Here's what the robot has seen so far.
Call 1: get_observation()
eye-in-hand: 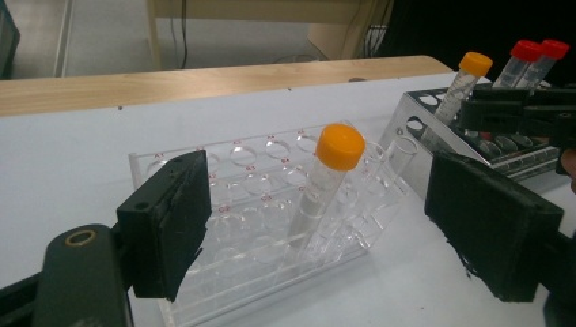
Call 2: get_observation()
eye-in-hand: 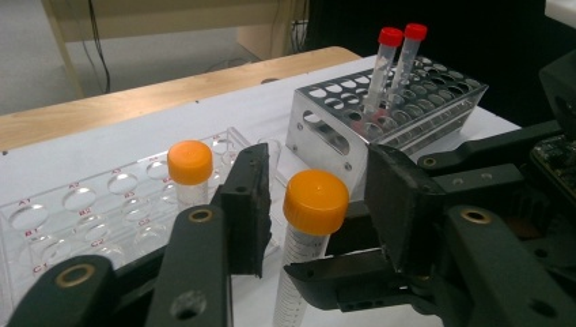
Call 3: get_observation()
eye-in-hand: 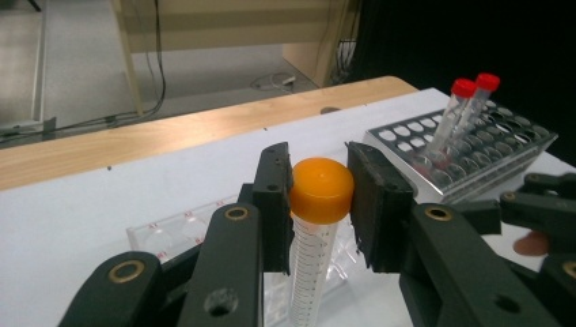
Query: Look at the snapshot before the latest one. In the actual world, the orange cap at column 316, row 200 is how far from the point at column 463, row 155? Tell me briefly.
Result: Just about 7.3 centimeters.
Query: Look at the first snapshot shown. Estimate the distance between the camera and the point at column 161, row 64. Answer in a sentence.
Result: It's roughly 162.1 centimeters from the lens.
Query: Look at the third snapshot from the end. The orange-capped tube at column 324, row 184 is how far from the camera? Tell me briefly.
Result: Around 14.3 centimeters.
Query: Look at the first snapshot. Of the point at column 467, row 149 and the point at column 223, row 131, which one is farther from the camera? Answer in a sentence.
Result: That's the point at column 223, row 131.
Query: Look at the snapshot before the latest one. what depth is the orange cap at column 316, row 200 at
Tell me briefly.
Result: Looks like 9.4 centimeters.
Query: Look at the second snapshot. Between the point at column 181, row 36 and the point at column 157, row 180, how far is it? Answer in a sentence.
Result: That's roughly 243.8 centimeters.
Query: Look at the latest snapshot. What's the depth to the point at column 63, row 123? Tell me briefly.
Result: Looks like 144.5 centimeters.
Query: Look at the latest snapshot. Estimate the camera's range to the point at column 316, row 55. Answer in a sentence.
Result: The camera is 190.7 centimeters from the point at column 316, row 55.
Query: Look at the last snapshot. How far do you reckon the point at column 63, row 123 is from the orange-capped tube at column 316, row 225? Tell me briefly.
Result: Roughly 176.3 centimeters.
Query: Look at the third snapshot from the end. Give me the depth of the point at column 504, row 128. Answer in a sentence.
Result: I'd estimate 21.5 centimeters.
